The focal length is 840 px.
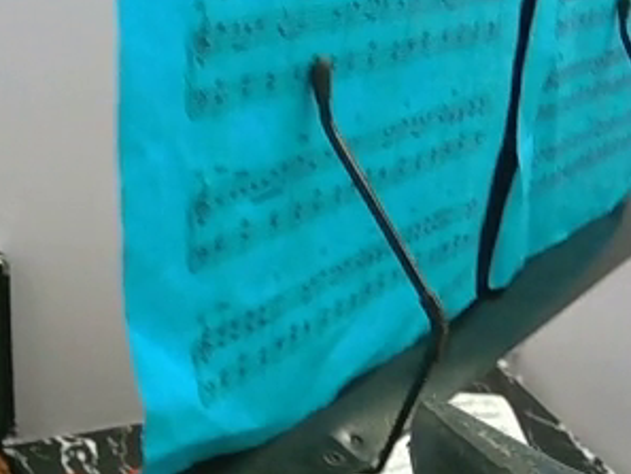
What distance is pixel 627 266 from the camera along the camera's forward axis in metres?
1.033

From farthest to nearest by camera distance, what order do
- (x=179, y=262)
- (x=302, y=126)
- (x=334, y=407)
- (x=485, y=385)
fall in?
(x=485, y=385) > (x=334, y=407) > (x=302, y=126) > (x=179, y=262)

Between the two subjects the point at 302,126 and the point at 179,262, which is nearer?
the point at 179,262

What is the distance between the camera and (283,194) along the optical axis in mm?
248

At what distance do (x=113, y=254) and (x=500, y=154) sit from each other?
0.518 metres

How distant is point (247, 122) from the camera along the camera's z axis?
8.89 inches

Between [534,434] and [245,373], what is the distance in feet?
2.857

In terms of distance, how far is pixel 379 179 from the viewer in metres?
0.289

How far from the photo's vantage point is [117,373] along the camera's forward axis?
2.869ft

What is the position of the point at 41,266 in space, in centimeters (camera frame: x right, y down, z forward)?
(-26.2, 2.8, 77.0)

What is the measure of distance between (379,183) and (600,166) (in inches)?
8.54

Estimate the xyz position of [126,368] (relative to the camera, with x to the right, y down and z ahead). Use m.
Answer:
(-0.205, 0.142, 0.879)

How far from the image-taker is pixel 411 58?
11.23 inches

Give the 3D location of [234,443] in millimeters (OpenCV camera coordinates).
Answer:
(-25, 64, 253)

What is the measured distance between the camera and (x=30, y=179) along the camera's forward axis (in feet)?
2.380

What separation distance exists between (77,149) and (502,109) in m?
0.481

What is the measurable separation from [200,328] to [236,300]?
0.015m

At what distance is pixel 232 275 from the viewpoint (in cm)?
23.6

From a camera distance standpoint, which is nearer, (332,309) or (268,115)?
(268,115)

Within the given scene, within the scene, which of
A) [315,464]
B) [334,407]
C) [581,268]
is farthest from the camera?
[581,268]

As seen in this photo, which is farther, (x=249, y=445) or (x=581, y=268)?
(x=581, y=268)

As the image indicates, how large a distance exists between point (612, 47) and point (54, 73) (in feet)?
1.470

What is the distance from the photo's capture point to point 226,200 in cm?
22.6
